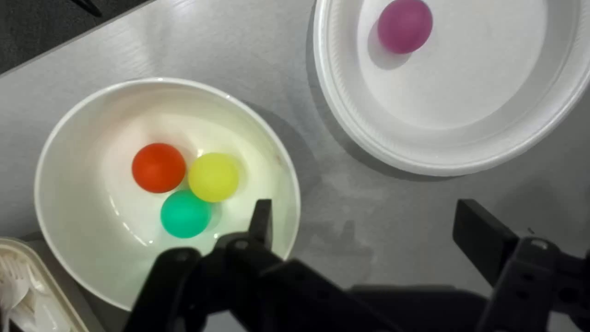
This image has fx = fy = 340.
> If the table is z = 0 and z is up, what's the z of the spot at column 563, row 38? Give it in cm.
1.7 cm.
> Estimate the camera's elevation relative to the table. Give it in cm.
29.6 cm.
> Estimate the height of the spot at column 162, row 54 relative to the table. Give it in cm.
0.0 cm.
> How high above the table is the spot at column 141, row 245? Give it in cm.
3.0 cm.
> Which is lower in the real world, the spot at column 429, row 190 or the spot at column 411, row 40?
The spot at column 429, row 190.
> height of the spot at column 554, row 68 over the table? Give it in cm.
1.5 cm.
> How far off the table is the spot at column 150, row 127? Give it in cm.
2.0 cm.
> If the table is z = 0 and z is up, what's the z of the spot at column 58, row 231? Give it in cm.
7.0 cm.
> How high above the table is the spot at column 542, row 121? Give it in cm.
2.3 cm.
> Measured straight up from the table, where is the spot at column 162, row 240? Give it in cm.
2.3 cm.
